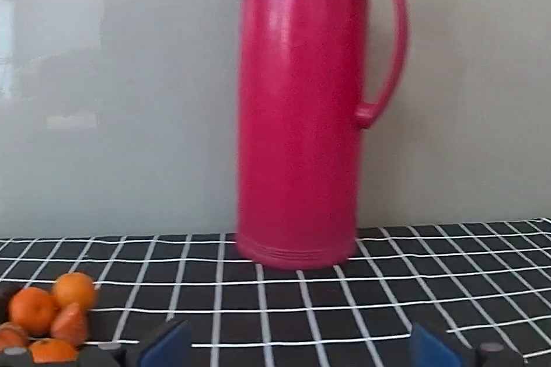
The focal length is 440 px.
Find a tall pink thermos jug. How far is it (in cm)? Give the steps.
Location: (304, 111)
Edge pixels: (239, 75), (398, 80)
Size in the image = √((398 - 239)² + (80 - 75)²) = 159 px
Physical size ≈ 15.2 cm
Distance = focal length · physical size / size in the image = 440 · 15.2 / 159 = 42.1 cm
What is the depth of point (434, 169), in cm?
55.6
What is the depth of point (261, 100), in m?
0.397
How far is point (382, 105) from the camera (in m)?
0.396
